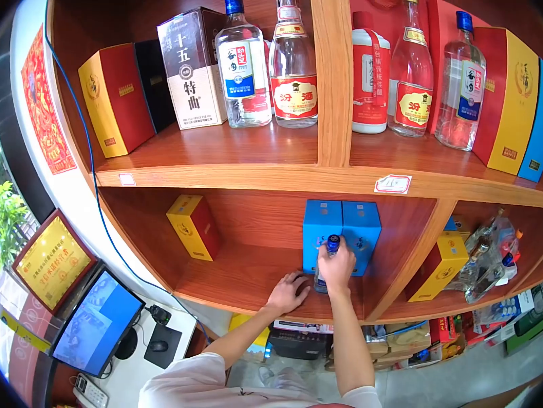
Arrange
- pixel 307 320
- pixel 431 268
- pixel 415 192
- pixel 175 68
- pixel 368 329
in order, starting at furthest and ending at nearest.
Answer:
pixel 368 329
pixel 307 320
pixel 431 268
pixel 175 68
pixel 415 192

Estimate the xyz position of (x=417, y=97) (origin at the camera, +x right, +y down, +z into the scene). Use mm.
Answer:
(205, -149, 214)

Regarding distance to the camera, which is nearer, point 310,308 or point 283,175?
point 283,175

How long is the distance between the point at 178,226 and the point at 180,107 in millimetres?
395

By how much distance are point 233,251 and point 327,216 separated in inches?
15.85

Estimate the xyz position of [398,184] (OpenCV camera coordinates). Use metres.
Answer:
(0.141, -0.021, 0.202)

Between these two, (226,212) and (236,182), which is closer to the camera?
(236,182)

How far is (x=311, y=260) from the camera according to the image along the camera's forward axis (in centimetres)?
59.1

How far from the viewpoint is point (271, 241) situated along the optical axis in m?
0.752

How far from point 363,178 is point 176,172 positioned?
0.235m

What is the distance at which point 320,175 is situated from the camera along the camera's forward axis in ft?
0.720

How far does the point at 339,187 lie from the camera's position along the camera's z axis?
0.223m

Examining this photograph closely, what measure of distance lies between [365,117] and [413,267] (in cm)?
26.1

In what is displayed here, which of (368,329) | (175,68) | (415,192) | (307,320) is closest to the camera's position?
(415,192)

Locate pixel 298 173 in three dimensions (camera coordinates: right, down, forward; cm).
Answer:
(3.0, -3.3, 22.4)

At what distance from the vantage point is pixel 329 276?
1.452ft

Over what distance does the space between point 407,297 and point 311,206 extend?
0.435m

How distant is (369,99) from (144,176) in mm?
344

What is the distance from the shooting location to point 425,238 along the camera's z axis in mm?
245

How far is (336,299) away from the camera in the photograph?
41.0 cm

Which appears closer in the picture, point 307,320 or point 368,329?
point 307,320

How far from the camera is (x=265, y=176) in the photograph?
0.236m

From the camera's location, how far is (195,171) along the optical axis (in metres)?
0.255
